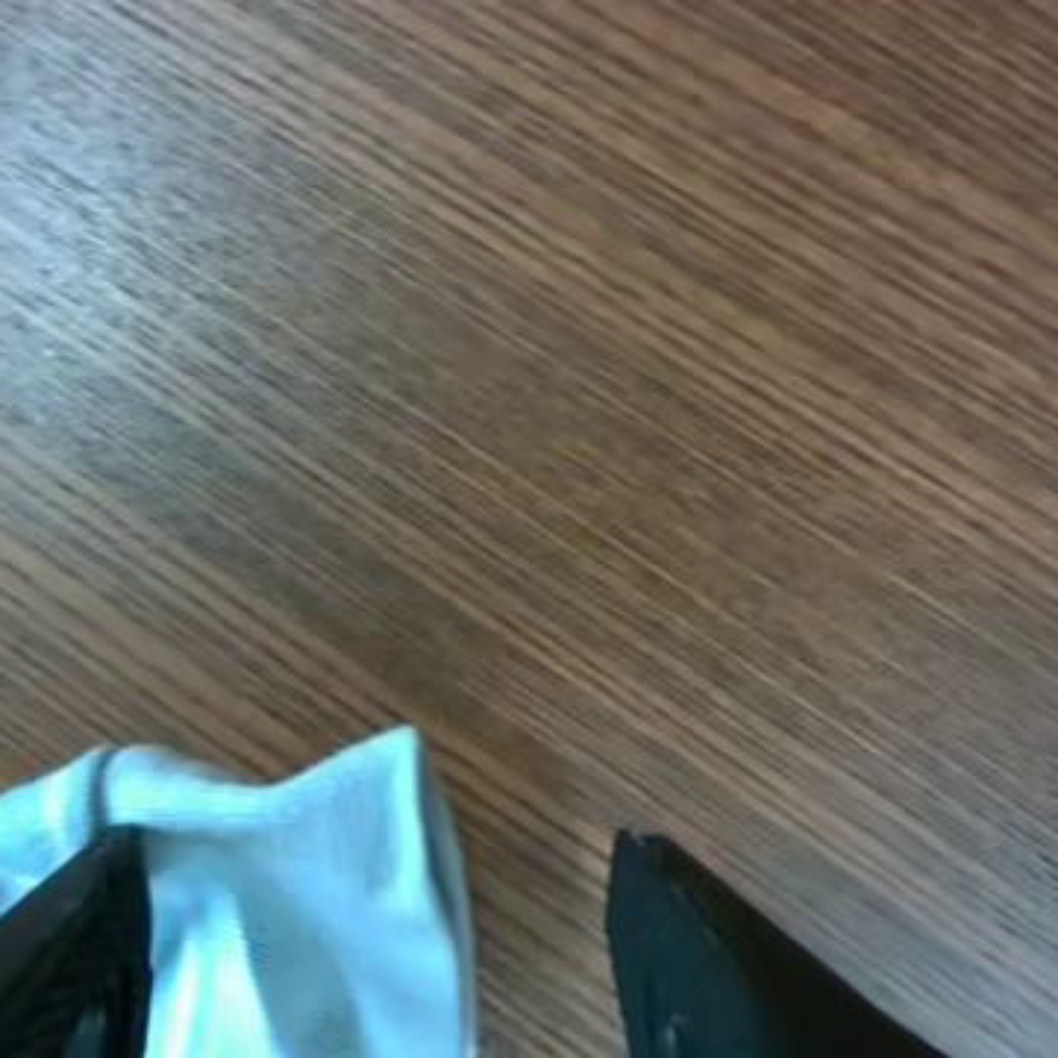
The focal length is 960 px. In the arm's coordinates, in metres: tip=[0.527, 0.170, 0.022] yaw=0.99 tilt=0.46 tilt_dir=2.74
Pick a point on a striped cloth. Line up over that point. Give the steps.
Striped cloth: at (310, 912)
Going straight down, the gripper lands at: (420, 805)
Error right in the image ≈ -0.014 m
Error up in the image ≈ -0.015 m
Image right, in the arm's axes = (cos(yaw), sin(yaw)) = (cos(0.99), sin(0.99)) = (0.549, 0.836)
Image up, in the arm's axes = (-sin(yaw), cos(yaw)) = (-0.836, 0.549)
Move = error right · image right + error up · image up = -0.014 · (0.549, 0.836) + (-0.015) · (-0.836, 0.549) = (0.005, -0.020) m
Target = tip + move = (0.527, 0.170) + (0.005, -0.020) = (0.532, 0.150) m
Distance to move = √(0.005² + (-0.020)²) = 0.021 m
Lined up already (within 0.02 m)? 0.021 ≥ 0.02, so no
